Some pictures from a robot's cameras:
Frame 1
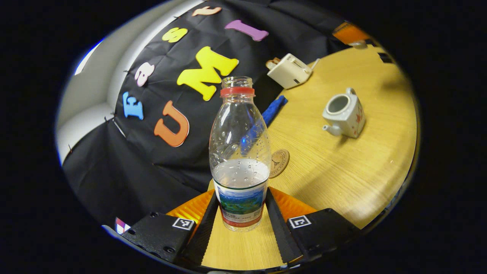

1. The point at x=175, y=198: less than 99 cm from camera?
Yep.
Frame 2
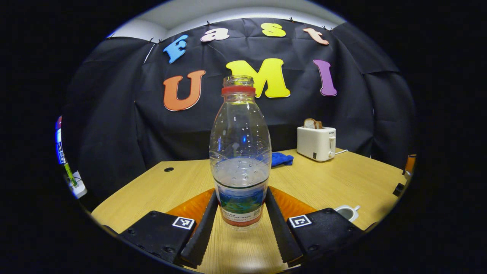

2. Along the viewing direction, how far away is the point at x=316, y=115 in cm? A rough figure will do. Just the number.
61
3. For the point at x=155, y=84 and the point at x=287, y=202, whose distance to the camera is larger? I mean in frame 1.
point at x=155, y=84
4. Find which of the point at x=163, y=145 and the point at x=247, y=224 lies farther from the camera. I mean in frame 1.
point at x=163, y=145
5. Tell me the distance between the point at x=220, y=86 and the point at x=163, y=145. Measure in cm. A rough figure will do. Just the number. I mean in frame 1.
60
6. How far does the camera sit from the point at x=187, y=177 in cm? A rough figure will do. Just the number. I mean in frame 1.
81
